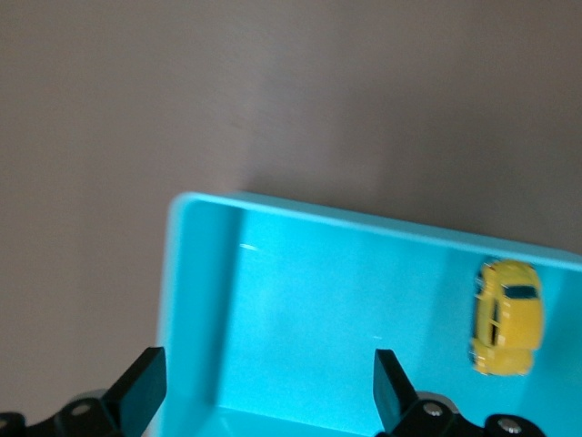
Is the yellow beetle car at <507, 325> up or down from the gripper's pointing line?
Shift down.
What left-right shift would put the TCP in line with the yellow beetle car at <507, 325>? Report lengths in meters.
Probably 0.176 m to the right.
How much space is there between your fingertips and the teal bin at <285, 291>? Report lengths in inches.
6.0 in away.
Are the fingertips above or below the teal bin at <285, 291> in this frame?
In the frame, the fingertips are below the teal bin at <285, 291>.
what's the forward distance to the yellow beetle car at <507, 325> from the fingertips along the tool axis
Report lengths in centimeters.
Around 10.5 cm to go.
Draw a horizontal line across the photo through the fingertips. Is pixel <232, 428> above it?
No.
